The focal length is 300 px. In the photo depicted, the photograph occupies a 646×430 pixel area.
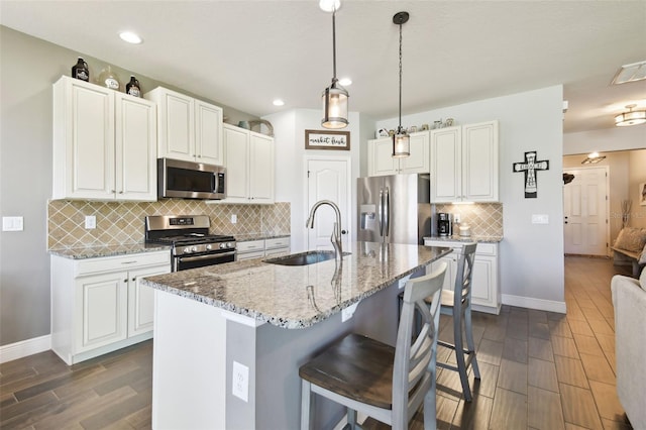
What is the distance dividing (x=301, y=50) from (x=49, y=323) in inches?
132

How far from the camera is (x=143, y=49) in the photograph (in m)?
2.75

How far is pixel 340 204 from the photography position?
442 cm

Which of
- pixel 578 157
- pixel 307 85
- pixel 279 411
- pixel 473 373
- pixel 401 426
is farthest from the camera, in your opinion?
pixel 578 157

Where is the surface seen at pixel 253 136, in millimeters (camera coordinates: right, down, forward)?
(-980, -1109, 4234)

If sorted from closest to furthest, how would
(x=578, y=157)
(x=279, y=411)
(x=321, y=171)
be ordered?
(x=279, y=411), (x=321, y=171), (x=578, y=157)

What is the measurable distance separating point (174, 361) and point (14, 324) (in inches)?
85.6

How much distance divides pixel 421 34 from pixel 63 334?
3.90 metres

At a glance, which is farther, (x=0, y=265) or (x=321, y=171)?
(x=321, y=171)

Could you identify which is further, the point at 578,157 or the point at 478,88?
the point at 578,157

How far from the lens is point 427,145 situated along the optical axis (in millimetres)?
4180

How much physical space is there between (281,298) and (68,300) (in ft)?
7.74

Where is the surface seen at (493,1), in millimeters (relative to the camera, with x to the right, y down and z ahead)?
(1220, -1531, 2143)

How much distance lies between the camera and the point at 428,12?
2260mm

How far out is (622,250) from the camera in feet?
19.2

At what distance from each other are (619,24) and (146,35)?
389 cm

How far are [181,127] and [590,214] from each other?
9303 mm

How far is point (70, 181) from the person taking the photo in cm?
250

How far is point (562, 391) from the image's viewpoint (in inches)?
78.8

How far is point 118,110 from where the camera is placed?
9.11 ft

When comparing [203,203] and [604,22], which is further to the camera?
[203,203]

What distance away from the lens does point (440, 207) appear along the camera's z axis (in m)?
4.43

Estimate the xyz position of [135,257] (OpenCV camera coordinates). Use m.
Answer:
(-1.67, 0.38, 2.66)
